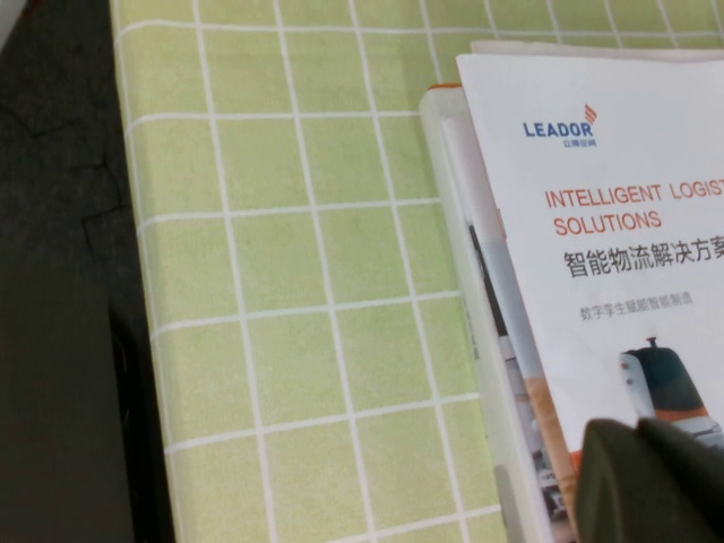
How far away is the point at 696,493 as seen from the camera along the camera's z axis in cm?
8.8

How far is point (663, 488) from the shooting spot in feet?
0.289

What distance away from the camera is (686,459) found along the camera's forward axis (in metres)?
0.096

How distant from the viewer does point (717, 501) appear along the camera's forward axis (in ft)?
0.280
